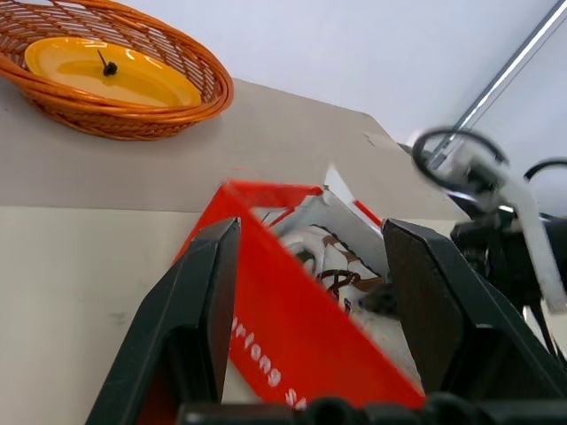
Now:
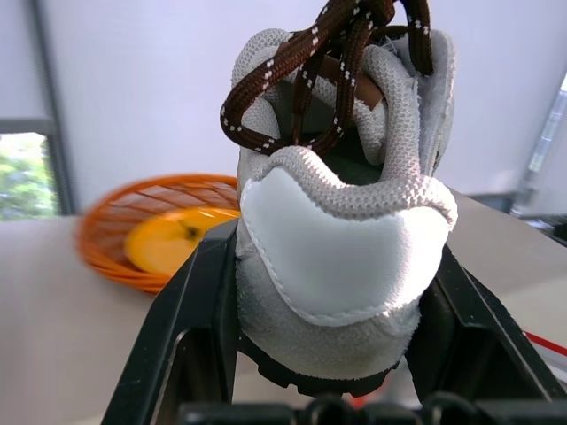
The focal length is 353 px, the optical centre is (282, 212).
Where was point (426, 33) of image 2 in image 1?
moved
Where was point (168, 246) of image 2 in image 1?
[78, 75]
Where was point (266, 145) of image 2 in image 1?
moved
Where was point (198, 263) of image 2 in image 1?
on the gripper
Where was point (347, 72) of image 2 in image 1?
moved
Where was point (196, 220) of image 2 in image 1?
[117, 58]
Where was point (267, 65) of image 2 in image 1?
moved
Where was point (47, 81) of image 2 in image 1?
out of view
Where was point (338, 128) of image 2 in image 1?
moved
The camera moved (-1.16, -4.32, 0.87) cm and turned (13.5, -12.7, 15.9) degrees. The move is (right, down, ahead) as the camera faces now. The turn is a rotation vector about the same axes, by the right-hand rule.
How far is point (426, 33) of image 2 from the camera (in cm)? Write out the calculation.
Match in image 1: it moved, so can't triangulate
Depth ≈ 7.7 cm
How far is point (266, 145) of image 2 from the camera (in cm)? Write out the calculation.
Match in image 1: it moved, so can't triangulate
Depth ≈ 7.8 cm
